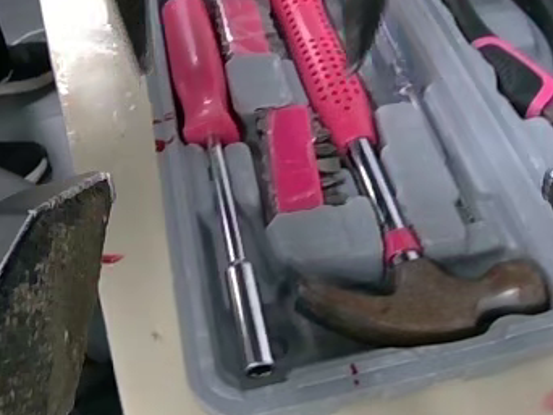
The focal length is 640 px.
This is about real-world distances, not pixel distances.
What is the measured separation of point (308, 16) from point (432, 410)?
163 mm

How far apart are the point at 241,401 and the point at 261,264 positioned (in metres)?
0.046

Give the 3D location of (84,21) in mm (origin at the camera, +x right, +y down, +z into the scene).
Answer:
(-93, -90, 296)

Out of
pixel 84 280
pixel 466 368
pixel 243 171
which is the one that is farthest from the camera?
pixel 243 171

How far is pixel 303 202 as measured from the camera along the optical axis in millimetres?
212

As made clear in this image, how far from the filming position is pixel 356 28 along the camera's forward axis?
0.215m

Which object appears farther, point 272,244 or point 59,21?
point 59,21

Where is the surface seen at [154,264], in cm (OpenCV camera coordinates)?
(-4.2, 1.9, 21.7)

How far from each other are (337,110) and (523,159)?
0.068m

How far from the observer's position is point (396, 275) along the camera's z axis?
19.8 centimetres

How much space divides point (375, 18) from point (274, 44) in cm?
6.1

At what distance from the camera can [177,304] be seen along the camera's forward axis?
19.5 centimetres

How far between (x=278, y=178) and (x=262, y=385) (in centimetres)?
7.0

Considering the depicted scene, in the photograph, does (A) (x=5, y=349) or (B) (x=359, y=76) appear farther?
(B) (x=359, y=76)

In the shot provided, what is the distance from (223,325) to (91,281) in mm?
106

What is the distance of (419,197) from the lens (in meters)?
0.217

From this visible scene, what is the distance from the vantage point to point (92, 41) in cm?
28.8

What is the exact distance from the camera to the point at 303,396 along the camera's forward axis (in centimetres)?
17.7

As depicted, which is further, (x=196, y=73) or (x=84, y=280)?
(x=196, y=73)

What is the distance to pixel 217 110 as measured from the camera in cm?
23.3

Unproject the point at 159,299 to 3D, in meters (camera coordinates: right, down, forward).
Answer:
(-0.039, 0.030, 0.209)

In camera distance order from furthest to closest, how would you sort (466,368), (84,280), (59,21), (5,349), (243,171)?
(59,21) → (243,171) → (466,368) → (84,280) → (5,349)

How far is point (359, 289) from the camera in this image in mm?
203
